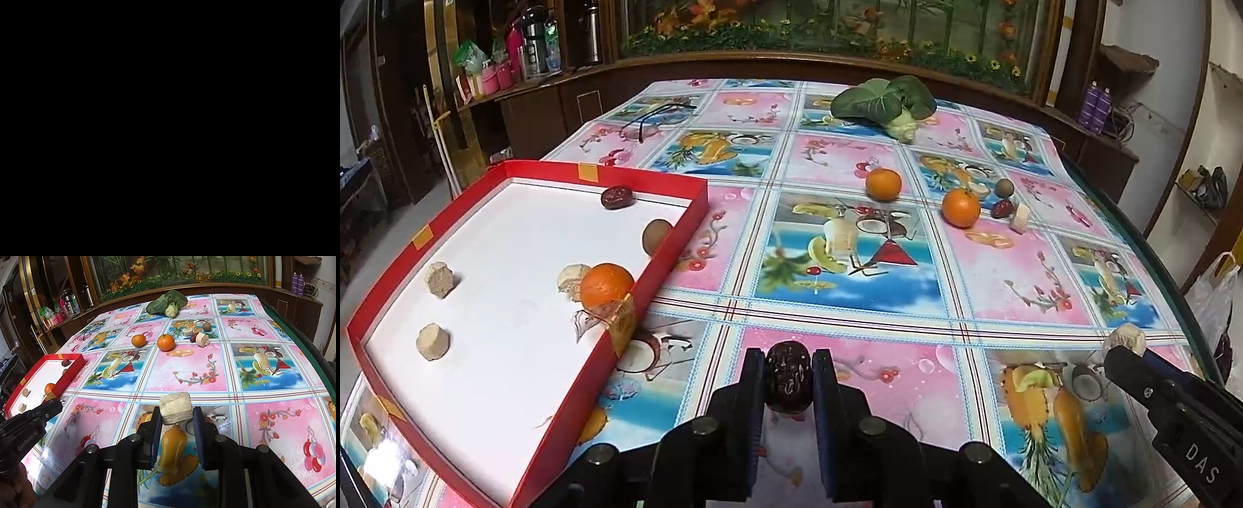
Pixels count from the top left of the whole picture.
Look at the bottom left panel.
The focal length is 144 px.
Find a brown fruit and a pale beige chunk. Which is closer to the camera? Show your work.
Brown fruit: at (206, 327), depth ≈ 31.8 cm
Pale beige chunk: at (176, 411), depth ≈ 10.8 cm
Depths: 10.8 < 31.8
Closer: pale beige chunk
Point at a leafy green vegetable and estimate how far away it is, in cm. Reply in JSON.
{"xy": [167, 304], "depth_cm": 41.2}
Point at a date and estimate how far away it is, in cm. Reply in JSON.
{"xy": [193, 337], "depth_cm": 29.2}
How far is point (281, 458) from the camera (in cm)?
10.5
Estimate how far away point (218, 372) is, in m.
0.222
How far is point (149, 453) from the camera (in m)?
0.065
